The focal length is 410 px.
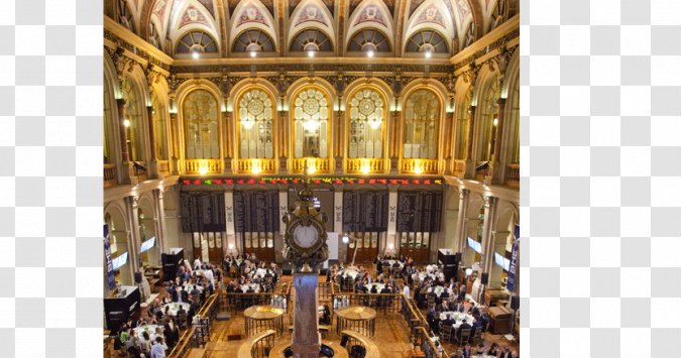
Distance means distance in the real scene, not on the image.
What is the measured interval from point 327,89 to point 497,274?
11.7m

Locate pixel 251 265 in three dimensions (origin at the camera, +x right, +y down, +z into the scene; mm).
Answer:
(-4291, 4197, 19681)

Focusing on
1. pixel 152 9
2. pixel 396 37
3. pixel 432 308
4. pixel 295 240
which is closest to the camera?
pixel 295 240

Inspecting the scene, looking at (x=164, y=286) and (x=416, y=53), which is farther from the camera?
(x=416, y=53)

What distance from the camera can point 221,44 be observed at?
20217 mm

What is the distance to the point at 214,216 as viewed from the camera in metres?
21.3

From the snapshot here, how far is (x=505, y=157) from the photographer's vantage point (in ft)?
53.8

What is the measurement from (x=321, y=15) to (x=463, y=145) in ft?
31.3

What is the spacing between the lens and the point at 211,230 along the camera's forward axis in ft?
70.3

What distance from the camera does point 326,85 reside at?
68.7 feet

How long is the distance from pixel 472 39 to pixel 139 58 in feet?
47.1

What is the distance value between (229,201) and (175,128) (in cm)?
458

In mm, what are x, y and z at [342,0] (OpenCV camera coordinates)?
(85, -8489, 19818)

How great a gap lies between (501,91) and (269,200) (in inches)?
472

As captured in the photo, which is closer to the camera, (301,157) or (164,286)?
(164,286)

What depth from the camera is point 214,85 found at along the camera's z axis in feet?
67.5

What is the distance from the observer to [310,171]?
69.7 feet

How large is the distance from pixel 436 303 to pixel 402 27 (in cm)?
1314

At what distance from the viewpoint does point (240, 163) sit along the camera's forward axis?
21305mm

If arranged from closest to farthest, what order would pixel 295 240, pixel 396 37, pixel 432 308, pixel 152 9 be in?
pixel 295 240 < pixel 432 308 < pixel 152 9 < pixel 396 37

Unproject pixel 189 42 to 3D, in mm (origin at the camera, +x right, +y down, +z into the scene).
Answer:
(-7590, -6839, 20372)

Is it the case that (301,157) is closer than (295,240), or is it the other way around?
(295,240)

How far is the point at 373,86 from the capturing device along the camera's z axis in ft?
69.7
